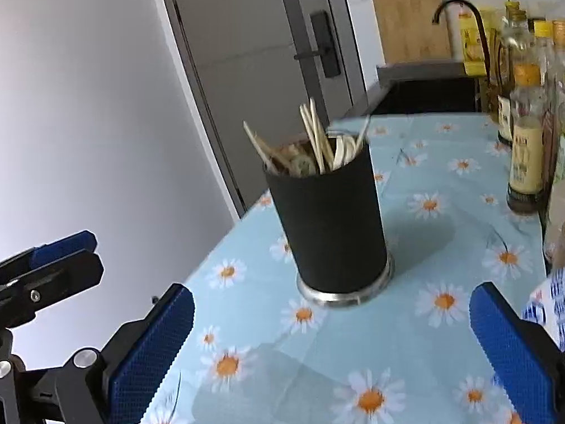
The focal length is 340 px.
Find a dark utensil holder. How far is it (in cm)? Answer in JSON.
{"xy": [328, 213], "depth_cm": 31.6}
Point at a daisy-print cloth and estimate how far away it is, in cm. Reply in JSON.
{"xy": [294, 416], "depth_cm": 26.1}
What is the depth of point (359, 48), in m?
1.268
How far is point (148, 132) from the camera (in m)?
1.500
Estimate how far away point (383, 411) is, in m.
0.249
